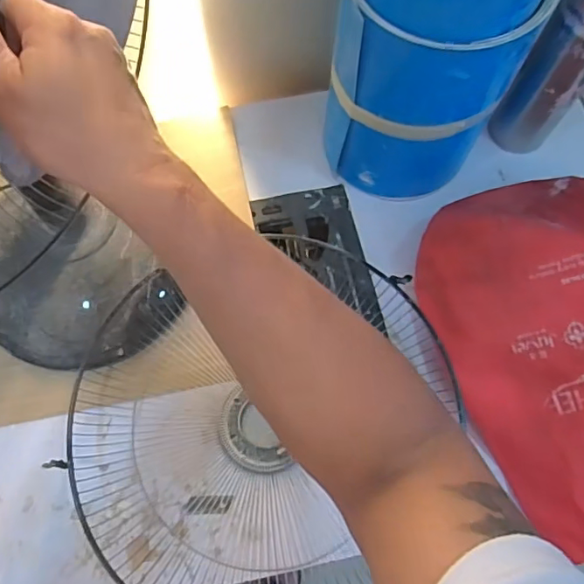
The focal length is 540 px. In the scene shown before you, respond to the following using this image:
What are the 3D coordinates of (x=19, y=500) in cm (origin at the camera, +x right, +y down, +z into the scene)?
(-29.8, 22.6, 58.5)

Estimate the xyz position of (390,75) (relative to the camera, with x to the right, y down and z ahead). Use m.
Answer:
(0.096, -0.215, 0.524)

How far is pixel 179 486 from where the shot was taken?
59.5 centimetres

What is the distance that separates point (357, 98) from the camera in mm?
578

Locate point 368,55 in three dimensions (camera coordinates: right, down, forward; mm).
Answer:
(74, -233, 518)

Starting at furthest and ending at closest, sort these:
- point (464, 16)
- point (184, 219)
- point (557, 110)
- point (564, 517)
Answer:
1. point (557, 110)
2. point (564, 517)
3. point (464, 16)
4. point (184, 219)

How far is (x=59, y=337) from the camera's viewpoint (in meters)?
0.614

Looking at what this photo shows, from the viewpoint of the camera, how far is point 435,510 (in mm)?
281

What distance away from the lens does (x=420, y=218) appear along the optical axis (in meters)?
0.716

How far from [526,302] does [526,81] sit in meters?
0.280

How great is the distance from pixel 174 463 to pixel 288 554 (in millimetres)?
153

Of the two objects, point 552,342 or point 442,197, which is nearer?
point 552,342

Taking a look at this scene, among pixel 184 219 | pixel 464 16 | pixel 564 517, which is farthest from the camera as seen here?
pixel 564 517

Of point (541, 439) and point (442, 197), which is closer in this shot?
point (541, 439)

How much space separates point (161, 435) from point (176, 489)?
0.059 meters

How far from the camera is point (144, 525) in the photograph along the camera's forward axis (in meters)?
0.580

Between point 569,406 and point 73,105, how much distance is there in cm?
56.0

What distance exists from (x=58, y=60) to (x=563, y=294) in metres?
0.518

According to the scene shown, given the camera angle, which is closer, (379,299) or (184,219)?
(184,219)

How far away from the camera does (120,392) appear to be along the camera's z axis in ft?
2.060

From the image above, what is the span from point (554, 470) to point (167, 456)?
405 millimetres

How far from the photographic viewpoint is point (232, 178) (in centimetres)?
70.6

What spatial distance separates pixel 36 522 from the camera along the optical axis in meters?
0.579
